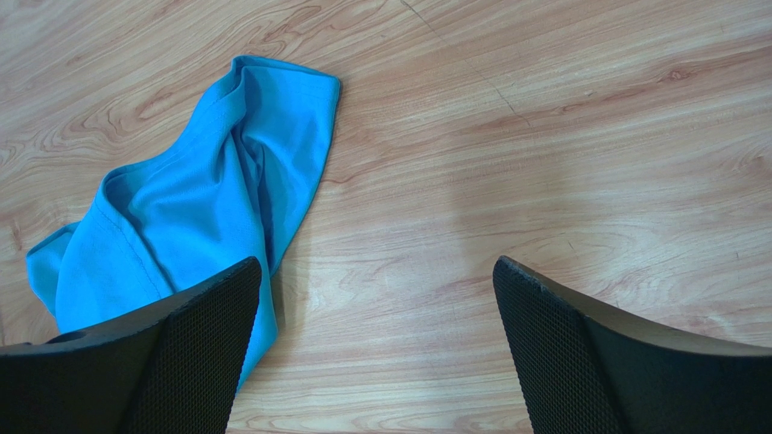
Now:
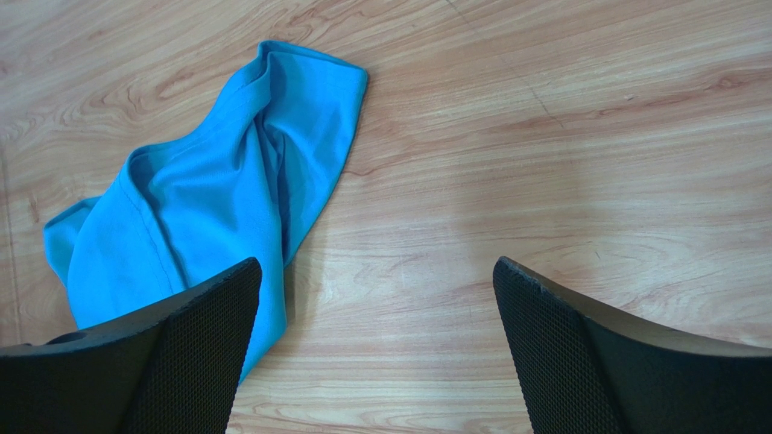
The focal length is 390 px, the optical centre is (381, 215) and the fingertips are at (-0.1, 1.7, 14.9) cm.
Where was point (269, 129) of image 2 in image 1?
[247, 141]
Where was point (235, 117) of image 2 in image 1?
[211, 130]
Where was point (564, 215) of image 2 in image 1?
[536, 209]
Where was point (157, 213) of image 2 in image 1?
[139, 231]
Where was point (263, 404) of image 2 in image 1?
[256, 417]
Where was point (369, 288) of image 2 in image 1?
[354, 293]
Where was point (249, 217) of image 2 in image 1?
[232, 227]
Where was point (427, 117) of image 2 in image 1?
[400, 122]
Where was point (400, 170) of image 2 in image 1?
[378, 176]
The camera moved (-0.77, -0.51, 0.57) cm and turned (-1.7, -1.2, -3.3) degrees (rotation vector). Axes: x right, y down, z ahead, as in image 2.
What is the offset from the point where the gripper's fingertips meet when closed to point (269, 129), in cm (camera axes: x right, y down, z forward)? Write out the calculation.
Match in image 1: (247, 141)
Lens distortion: small
Without the rotation = (247, 141) rotated by (1.7, 1.2, 3.3) degrees = (260, 122)
Parallax in x = 260 - 269 = -9 px, too small to triangulate
Depth ≈ 29.2 cm
Right of the camera = (x - centre x) * depth / focal length = (269 - 381) * 29.2 / 390 = -8.4 cm
Down from the camera = (y - centre y) * depth / focal length = (129 - 215) * 29.2 / 390 = -6.4 cm
Offset = (right, down, depth) - fingertips = (-8.4, -6.4, 29.2) - (-0.1, 1.7, 14.9) = (-8.3, -8.1, 14.3) cm
Between the fingers? no
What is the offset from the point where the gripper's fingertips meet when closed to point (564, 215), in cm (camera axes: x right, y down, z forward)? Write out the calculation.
Match in image 1: (536, 209)
Lens distortion: small
Without the rotation = (536, 209) rotated by (1.7, 1.2, 3.3) degrees = (546, 207)
Parallax in x = 546 - 564 = -18 px
Pixels from centre = 546 - 381 = 165 px
Depth = (focal length * move right - pixels from centre * move ahead) / parallax = (390 * (-0.77) - 165 * 0.57) / (-18) = (-300.3 - 94.05) / (-18) = -394.35 / (-18) = 21.9 cm
Right of the camera = (x - centre x) * depth / focal length = (564 - 381) * 21.9 / 390 = 10.3 cm
Down from the camera = (y - centre y) * depth / focal length = (215 - 215) * 21.9 / 390 = 0.0 cm
Offset = (right, down, depth) - fingertips = (10.3, 0.0, 21.9) - (-0.1, 1.7, 14.9) = (10.4, -1.7, 7.0) cm
Between the fingers? no
